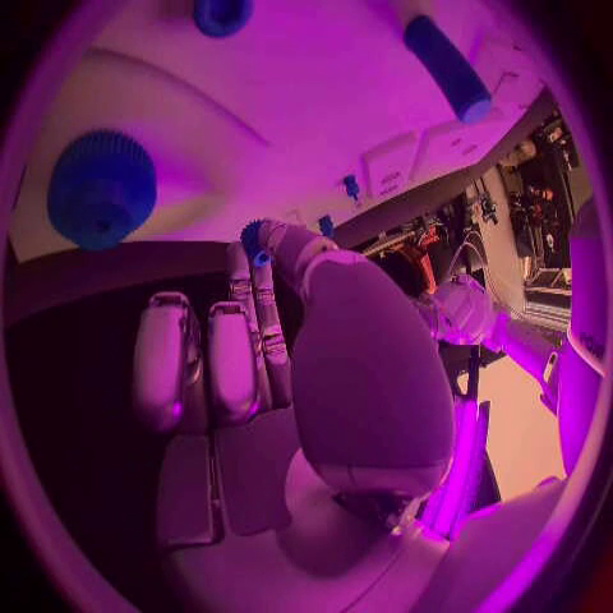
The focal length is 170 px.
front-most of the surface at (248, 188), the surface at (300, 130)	The surface at (300, 130)
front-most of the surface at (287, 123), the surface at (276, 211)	The surface at (287, 123)
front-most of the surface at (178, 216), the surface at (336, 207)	The surface at (178, 216)
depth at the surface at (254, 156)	8.8 centimetres
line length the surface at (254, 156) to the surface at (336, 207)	16.5 centimetres
